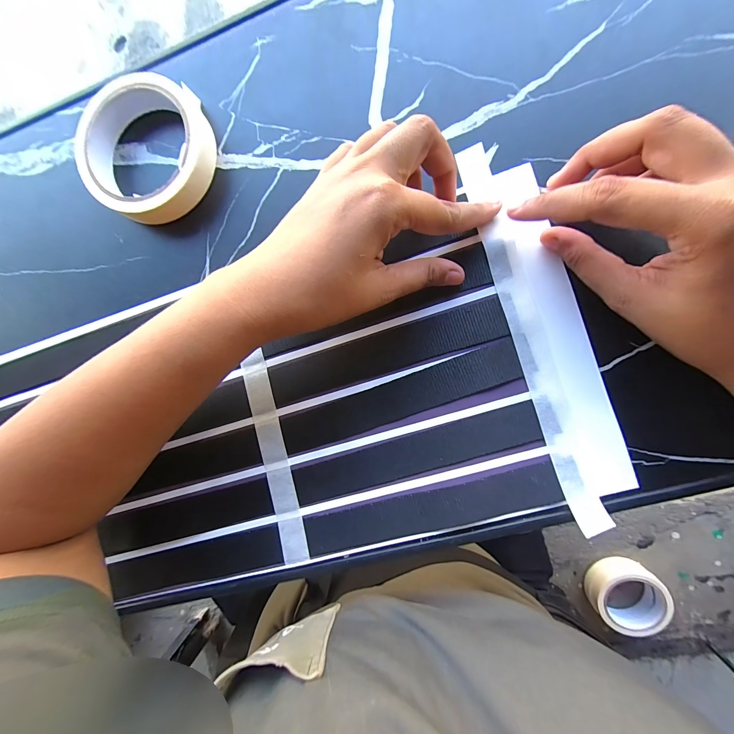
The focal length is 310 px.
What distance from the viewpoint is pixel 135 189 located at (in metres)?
0.244

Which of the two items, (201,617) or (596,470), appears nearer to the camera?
(596,470)

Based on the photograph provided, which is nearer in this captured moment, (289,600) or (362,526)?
(362,526)

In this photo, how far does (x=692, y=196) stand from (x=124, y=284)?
0.336 meters

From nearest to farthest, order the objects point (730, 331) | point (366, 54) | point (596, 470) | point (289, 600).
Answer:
point (730, 331), point (596, 470), point (366, 54), point (289, 600)

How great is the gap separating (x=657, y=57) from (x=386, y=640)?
15.25 inches

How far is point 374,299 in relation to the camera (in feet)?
0.561

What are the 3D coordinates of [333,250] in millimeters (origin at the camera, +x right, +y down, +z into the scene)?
(-16, -56, 148)

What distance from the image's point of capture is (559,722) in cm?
14.1

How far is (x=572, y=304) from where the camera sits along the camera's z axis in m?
0.193

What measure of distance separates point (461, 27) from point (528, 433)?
0.263 m

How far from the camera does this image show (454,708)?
0.163 meters

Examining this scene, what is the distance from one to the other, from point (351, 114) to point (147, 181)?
171mm

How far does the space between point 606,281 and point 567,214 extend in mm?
45

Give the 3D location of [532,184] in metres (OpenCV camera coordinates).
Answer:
(0.104, -0.115, 0.195)

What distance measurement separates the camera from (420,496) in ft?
0.666

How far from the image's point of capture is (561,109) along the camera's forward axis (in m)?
0.194

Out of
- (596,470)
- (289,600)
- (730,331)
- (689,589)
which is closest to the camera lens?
(730,331)

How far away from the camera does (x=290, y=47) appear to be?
0.710 feet

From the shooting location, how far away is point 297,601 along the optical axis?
319 mm

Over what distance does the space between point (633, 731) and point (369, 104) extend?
0.367 metres

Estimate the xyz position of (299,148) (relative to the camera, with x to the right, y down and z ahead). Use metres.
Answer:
(-0.047, -0.152, 0.217)
